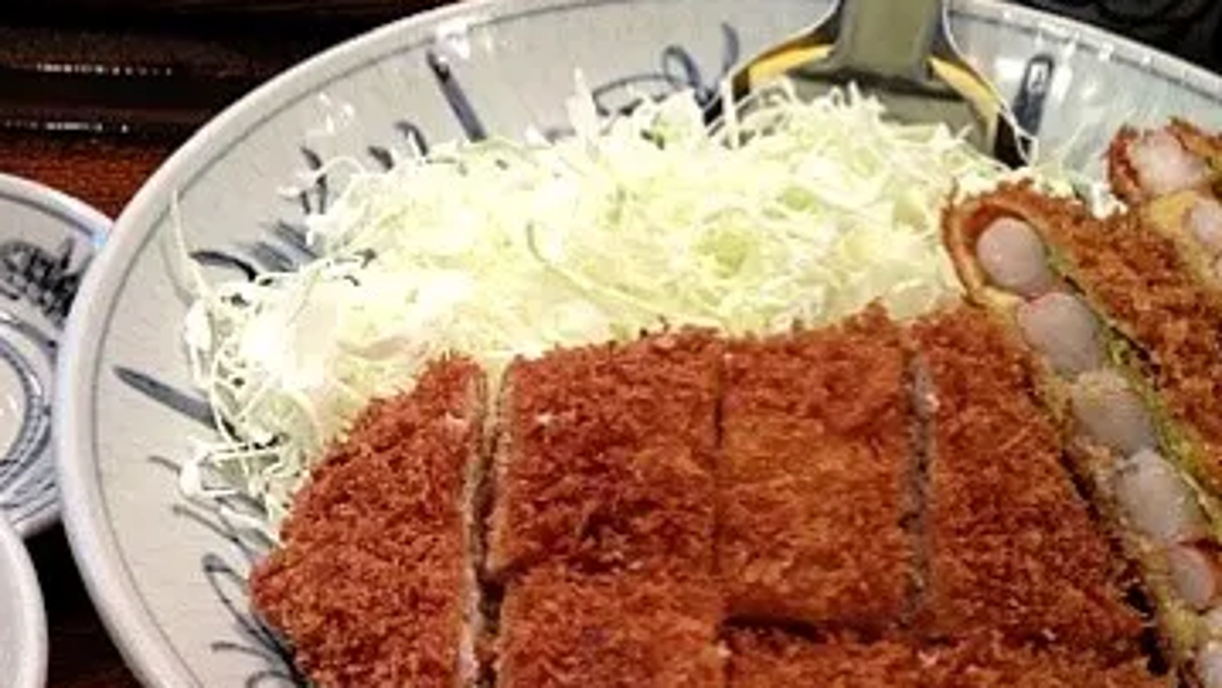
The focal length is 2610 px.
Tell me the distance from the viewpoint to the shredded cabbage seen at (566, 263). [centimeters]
Around 50.4 cm.
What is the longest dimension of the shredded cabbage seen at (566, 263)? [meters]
0.159 m.
